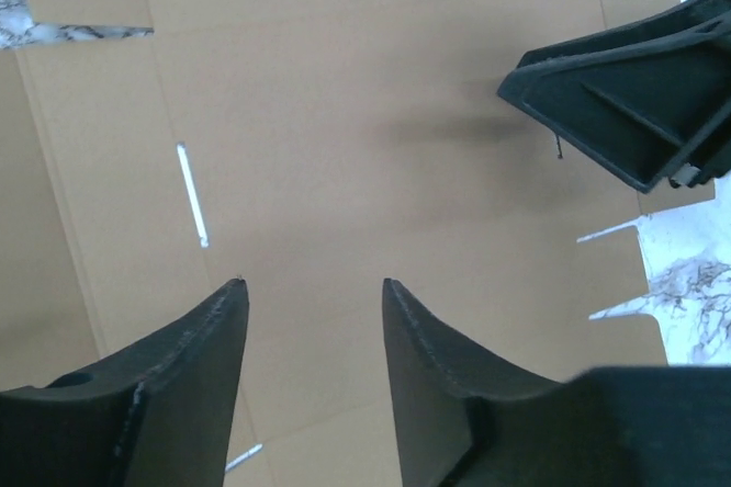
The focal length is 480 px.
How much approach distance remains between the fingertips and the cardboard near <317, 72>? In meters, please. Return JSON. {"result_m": 0.176}
